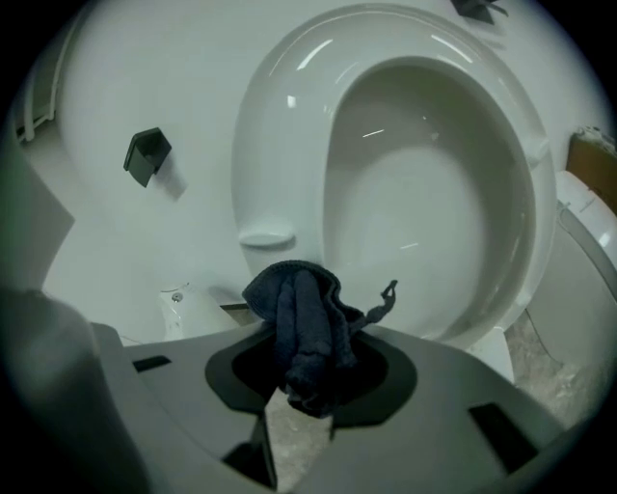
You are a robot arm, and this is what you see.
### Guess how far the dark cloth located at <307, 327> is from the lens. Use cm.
7.8 cm

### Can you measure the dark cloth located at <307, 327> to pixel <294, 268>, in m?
0.046 m

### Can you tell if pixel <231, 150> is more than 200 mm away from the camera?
yes

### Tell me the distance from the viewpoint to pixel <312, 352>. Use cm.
6.8 cm

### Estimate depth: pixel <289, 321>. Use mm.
84 mm

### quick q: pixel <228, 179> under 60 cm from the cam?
yes

